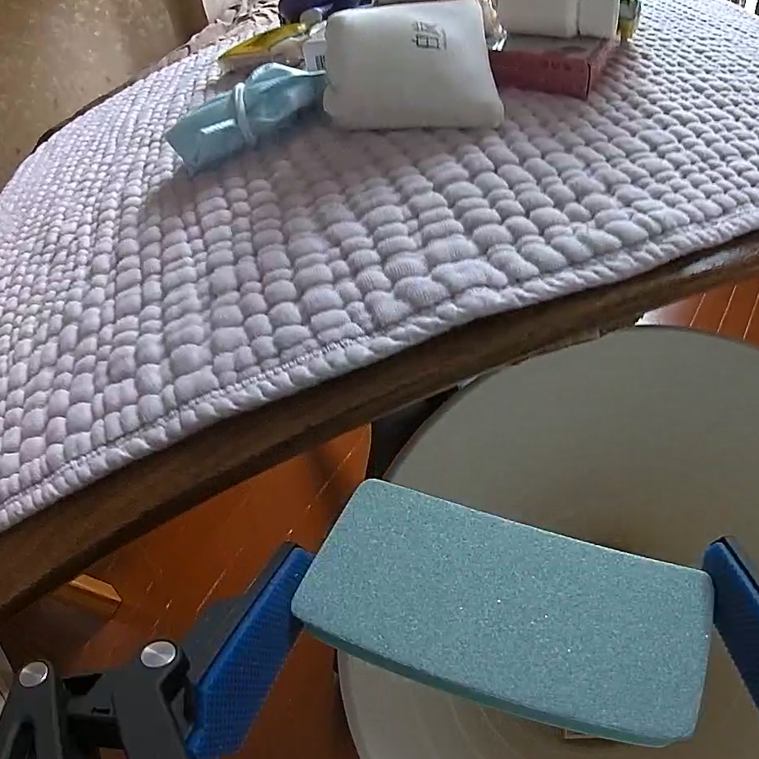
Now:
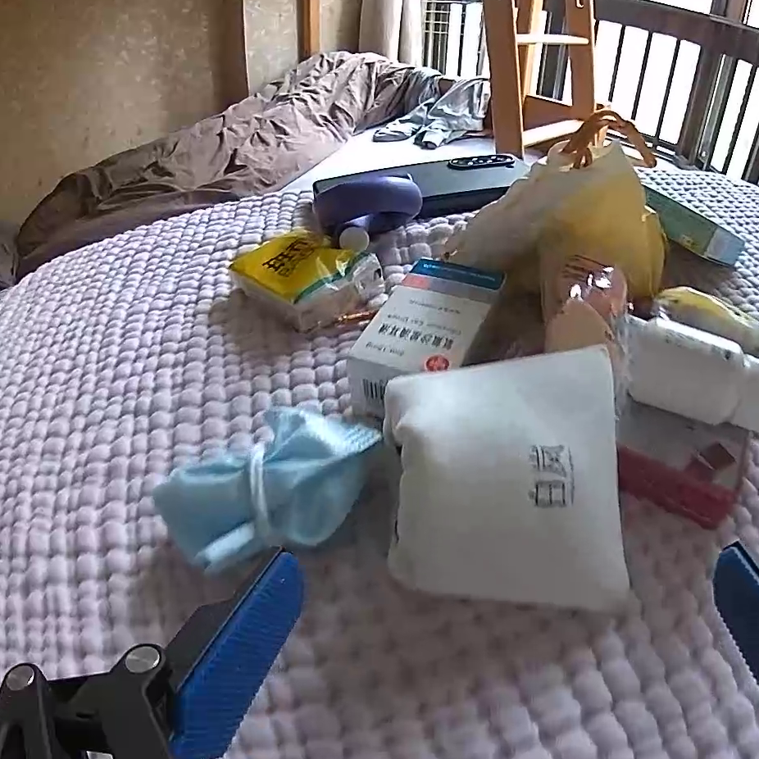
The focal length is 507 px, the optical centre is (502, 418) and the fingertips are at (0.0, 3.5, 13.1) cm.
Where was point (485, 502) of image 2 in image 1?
[383, 48]
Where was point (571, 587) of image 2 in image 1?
[454, 102]
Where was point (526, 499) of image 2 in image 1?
[411, 44]
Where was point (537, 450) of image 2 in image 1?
[417, 23]
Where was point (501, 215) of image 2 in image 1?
out of view
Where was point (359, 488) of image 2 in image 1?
[309, 99]
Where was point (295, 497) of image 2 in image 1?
[264, 97]
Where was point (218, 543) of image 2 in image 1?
[209, 127]
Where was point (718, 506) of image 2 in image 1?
[576, 73]
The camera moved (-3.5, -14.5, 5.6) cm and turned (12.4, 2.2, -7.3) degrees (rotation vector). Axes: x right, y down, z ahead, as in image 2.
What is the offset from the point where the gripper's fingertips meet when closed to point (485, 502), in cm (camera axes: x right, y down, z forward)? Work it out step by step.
Match in image 1: (383, 48)
Lens distortion: too large to triangulate
Estimated depth ≈ 14.2 cm
Right of the camera = (x - centre x) · depth / focal length = (485 - 502) · 14.2 / 507 = -0.5 cm
Down from the camera = (y - centre y) · depth / focal length = (502 - 418) · 14.2 / 507 = 2.4 cm
Offset = (right, down, depth) - fingertips = (-0.5, 2.4, 14.2) - (0.0, 3.5, 13.1) = (-0.5, -1.1, 1.1) cm
Between the fingers? maybe
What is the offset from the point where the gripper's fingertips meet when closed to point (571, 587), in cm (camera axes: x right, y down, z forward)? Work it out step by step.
Match in image 1: (454, 102)
Lens distortion: too large to triangulate
Estimated depth ≈ 14.9 cm
Right of the camera ≈ 2.1 cm
Down from the camera ≈ 5.2 cm
Offset = (right, down, depth) - fingertips = (2.1, 5.2, 14.9) - (0.0, 3.5, 13.1) = (2.1, 1.7, 1.8) cm
Between the fingers? no
